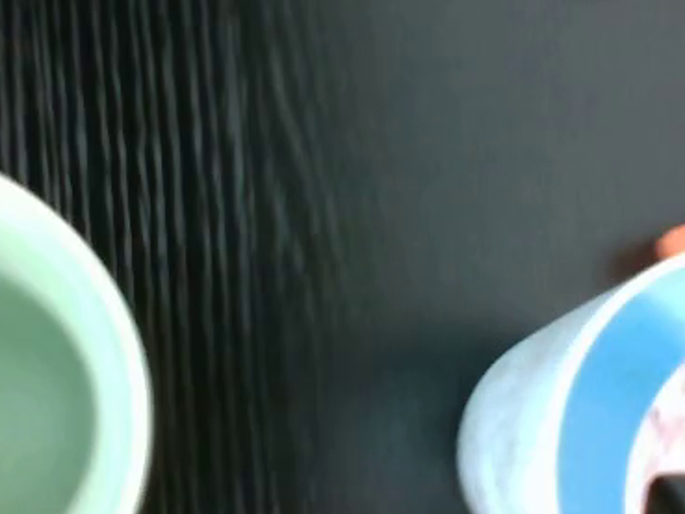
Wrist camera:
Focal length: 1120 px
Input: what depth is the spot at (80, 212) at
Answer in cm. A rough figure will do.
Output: Looks like 27 centimeters.
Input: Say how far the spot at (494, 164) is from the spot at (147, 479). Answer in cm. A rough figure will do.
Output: Best guess: 12 centimeters.
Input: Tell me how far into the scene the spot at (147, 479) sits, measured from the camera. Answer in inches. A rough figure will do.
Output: The spot at (147, 479) sits about 10 inches away.
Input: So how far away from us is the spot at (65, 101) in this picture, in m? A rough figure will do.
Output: The depth is 0.27 meters.
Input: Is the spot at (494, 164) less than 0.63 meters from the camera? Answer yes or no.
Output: yes
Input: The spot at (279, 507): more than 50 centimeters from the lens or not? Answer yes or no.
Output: no
